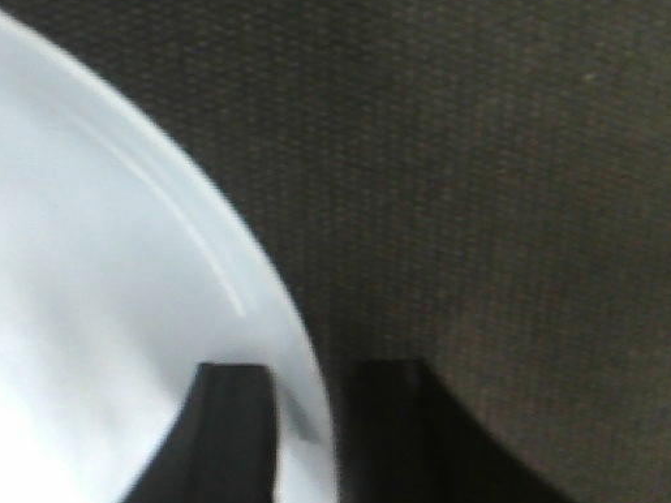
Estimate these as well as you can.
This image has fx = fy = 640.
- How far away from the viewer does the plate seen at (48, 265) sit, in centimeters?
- 10.3 centimeters or so.
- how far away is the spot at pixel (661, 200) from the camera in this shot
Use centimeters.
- Roughly 11.5 centimeters from the viewpoint.
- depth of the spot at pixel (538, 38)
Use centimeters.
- It's about 10.8 centimeters away.
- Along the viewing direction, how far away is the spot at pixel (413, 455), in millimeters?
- Roughly 89 millimeters from the viewpoint.
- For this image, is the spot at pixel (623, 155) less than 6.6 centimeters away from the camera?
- No
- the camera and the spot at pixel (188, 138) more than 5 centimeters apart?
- Yes
